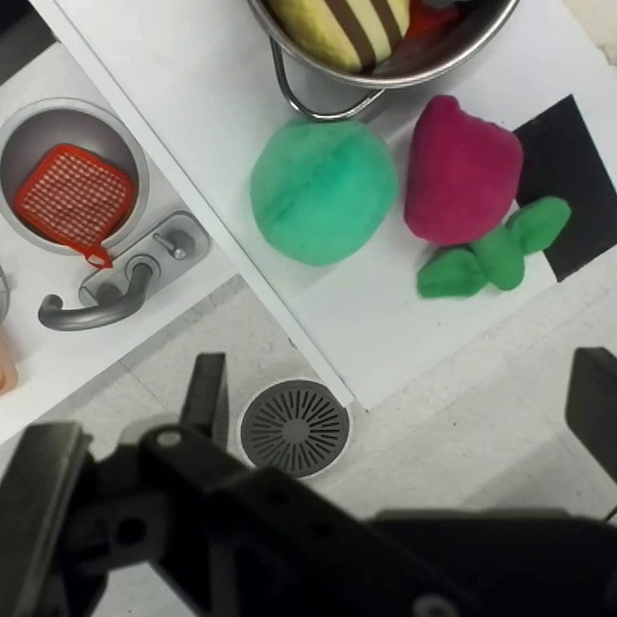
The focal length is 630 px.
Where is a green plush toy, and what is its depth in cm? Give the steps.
Pixel: (322, 194)
Edge pixels: (277, 251), (365, 125)
Span in the image = √((365 - 277)² + (251 - 125)²) = 154 px
Actual span ≈ 6.7 cm
Depth = focal length × actual span / span in the image = 630 × 6.7 / 154 = 27.4 cm
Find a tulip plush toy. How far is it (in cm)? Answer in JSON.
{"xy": [463, 176], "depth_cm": 28.4}
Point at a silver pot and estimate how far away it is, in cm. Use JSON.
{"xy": [395, 84], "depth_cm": 25.9}
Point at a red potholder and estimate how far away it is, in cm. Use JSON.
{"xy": [74, 196], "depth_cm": 69.7}
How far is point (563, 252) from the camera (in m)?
0.350
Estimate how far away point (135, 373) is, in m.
1.210
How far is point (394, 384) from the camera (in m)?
0.365
